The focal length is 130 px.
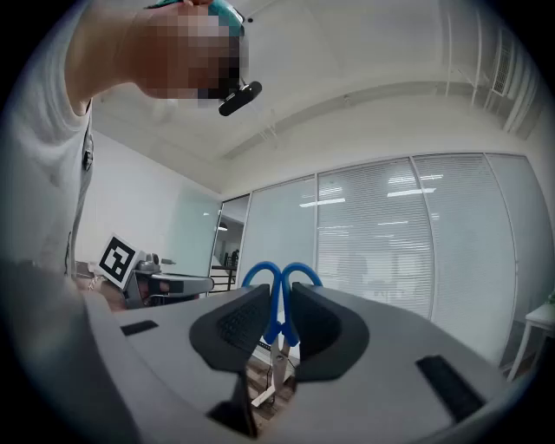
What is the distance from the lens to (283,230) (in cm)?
156.6

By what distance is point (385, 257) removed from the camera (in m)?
0.926

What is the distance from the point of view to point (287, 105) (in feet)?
5.147

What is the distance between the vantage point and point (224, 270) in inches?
93.76

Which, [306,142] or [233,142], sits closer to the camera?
[306,142]

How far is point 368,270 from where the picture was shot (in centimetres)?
97.5

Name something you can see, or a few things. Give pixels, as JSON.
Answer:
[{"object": "scissors", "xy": [278, 326]}]

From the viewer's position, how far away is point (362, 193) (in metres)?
1.196

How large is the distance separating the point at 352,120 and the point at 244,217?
2240 millimetres

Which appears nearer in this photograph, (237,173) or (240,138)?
(240,138)

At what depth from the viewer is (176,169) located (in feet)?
6.051

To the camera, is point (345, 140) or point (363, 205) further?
point (345, 140)

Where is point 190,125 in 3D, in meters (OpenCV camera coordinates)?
(-1.681, -1.794, 1.898)

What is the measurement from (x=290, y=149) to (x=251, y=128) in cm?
80.1

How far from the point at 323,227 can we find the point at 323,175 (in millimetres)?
638

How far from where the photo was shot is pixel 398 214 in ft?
3.104

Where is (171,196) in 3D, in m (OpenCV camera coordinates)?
(-1.705, -0.366, 1.729)

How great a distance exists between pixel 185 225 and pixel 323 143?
246.4 cm
